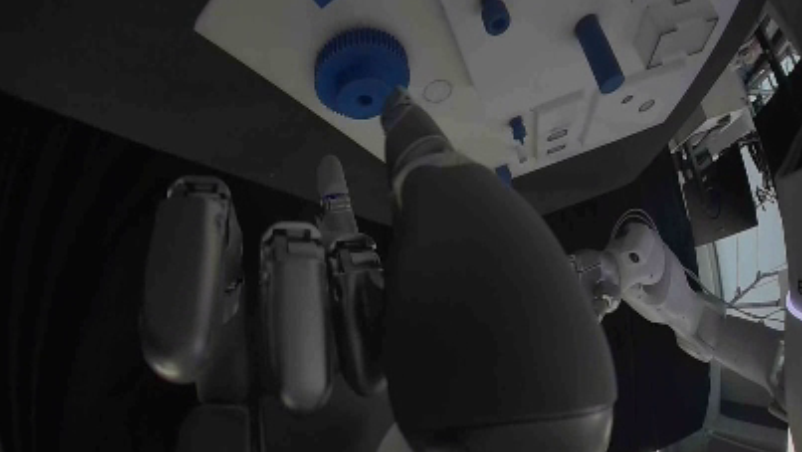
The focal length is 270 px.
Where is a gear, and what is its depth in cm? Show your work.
Location: (353, 68)
Opposite edges: (326, 105), (392, 38)
Apparent span = √((392 − 326)² + (105 − 38)²) = 94 px
Physical span ≈ 5.3 cm
Distance = focal length × physical span / apparent span = 270 × 5.3 / 94 = 15.2 cm
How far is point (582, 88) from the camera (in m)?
0.206
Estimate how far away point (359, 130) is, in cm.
22.4
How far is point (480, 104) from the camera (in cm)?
21.6
